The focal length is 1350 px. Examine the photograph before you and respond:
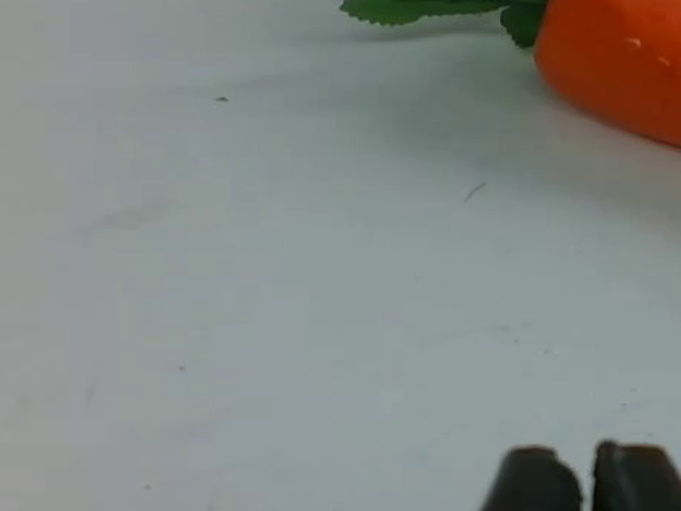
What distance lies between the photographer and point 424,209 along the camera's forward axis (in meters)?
0.323

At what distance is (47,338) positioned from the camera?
31.2 centimetres

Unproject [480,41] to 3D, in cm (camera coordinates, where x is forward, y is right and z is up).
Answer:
(37.2, 3.8, 6.0)

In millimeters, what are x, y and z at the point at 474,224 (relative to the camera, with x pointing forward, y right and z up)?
(317, 31, 7)

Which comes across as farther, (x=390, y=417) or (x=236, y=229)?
(x=236, y=229)

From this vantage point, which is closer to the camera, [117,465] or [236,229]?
[117,465]

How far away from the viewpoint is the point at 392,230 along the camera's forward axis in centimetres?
32.0

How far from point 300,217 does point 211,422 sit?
6.3cm

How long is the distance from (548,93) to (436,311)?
82 millimetres

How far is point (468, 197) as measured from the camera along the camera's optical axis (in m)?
0.325

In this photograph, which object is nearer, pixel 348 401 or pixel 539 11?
pixel 348 401

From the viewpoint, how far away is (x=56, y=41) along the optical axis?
0.398 metres

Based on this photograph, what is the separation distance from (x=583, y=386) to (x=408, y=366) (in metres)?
0.038

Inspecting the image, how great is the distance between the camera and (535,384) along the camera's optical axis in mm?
279

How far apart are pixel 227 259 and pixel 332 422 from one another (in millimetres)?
58

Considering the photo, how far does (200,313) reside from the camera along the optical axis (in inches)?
12.19

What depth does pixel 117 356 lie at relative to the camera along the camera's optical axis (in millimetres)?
305

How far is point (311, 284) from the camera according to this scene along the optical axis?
1.022 feet

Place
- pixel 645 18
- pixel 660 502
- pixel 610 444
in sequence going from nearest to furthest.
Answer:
pixel 660 502 < pixel 610 444 < pixel 645 18

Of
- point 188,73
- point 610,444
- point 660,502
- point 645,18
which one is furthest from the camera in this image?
point 188,73

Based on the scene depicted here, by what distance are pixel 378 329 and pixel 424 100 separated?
82 millimetres

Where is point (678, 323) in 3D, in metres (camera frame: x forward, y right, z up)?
(0.285, 0.072, -0.015)
